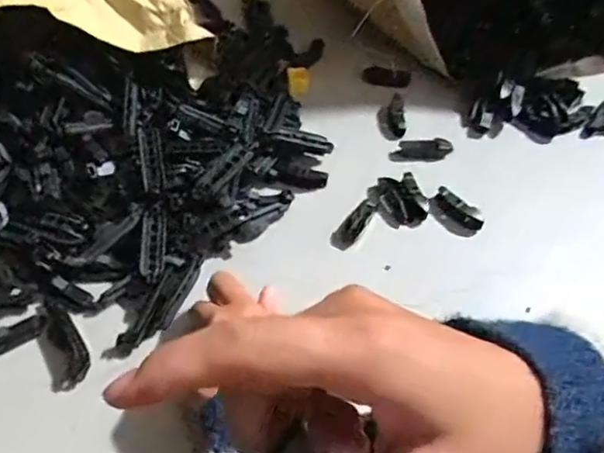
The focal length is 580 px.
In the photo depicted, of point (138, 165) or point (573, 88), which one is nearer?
point (138, 165)

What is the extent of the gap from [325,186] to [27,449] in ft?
1.067

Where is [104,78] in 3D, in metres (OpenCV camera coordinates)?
(-0.181, -0.135, 0.525)

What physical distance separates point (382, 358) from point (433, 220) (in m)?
0.380

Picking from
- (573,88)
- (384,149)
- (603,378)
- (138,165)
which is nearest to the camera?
(603,378)

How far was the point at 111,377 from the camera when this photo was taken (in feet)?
1.372

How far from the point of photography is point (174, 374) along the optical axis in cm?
15.8

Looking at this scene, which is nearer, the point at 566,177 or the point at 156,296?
the point at 156,296

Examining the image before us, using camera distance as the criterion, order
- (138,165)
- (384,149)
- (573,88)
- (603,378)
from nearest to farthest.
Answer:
(603,378) → (138,165) → (384,149) → (573,88)

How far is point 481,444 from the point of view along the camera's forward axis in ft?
0.578

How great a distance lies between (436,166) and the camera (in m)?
0.590

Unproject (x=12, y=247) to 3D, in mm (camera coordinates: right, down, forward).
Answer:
(-230, 16, 454)

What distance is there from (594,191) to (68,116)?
521 mm

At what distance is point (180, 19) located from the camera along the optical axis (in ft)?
1.797

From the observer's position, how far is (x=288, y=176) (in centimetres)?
54.1

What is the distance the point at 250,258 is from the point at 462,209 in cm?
19.5

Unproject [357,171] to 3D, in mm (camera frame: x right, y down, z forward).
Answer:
(54, -54, 569)

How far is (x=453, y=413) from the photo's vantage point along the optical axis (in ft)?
0.560

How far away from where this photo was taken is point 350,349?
165mm

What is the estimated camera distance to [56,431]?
1.286 feet

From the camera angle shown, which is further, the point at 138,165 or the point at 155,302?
the point at 138,165

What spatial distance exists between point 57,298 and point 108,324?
4.6cm

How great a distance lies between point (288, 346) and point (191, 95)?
0.445m
